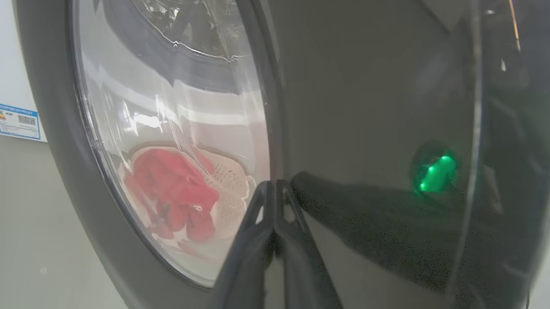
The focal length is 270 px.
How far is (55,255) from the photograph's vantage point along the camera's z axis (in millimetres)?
514

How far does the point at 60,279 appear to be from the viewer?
1.647ft

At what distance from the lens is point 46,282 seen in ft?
1.600

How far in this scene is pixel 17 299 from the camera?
451 millimetres

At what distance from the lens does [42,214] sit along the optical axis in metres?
0.531

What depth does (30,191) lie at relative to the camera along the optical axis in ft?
1.752

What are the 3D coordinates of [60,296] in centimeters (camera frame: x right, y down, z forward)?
(-40.7, 27.1, 49.0)

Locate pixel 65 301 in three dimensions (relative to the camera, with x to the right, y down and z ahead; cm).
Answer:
(-39.8, 27.9, 49.1)

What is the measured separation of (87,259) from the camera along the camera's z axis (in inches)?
21.44

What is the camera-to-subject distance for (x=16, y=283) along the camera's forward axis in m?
0.459

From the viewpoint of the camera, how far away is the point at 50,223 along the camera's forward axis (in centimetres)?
53.3
